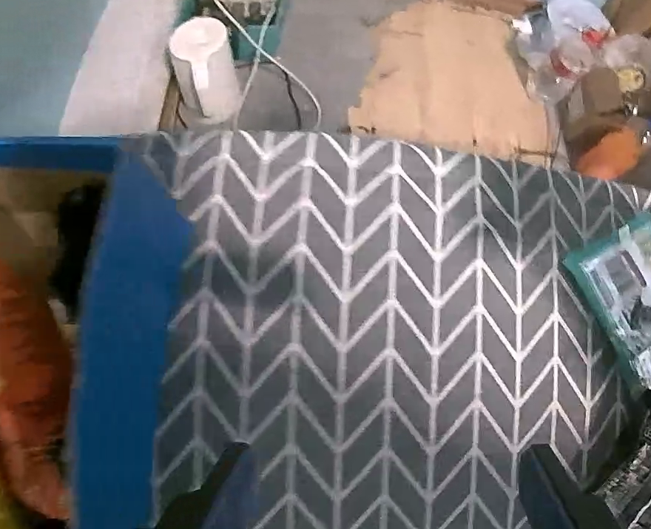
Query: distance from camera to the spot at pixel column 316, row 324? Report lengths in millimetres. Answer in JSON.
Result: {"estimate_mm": 254}
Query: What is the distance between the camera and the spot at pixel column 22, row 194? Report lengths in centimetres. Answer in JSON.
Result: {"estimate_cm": 21.8}
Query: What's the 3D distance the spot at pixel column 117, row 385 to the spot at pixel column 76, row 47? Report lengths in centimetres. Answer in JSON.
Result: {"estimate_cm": 63.0}
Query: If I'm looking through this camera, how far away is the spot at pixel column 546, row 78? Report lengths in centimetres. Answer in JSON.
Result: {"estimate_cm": 100.8}
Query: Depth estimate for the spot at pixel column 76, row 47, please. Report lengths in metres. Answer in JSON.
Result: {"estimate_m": 0.567}
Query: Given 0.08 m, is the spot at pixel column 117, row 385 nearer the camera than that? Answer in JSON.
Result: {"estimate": false}
